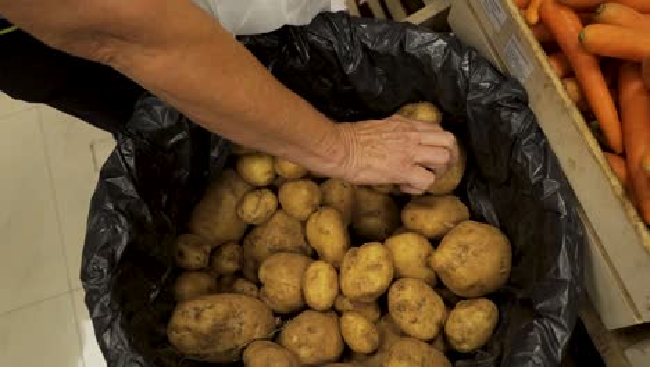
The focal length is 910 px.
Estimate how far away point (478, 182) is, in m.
1.133
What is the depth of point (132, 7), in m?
0.774
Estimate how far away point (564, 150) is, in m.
0.987
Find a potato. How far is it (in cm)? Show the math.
Location: (218, 327)
Edge pixels: (167, 335), (274, 319)
Size in pixels = sqrt((274 - 167)**2 + (335 - 319)**2) = 108 px
Real size ~ 12.0 cm
Depth = focal length * real size / size in pixels = 910 * 12.0 / 108 = 101.1 cm
